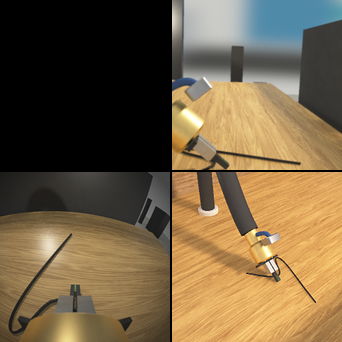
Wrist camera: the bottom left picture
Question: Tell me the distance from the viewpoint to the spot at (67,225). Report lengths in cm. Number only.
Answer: 23.6

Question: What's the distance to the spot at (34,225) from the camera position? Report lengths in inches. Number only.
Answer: 8.5

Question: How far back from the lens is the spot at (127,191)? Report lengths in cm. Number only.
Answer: 37.3

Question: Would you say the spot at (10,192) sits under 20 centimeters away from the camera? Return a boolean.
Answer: False

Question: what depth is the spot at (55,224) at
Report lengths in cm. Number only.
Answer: 23.0

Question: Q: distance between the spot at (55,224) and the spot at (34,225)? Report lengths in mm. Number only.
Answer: 71

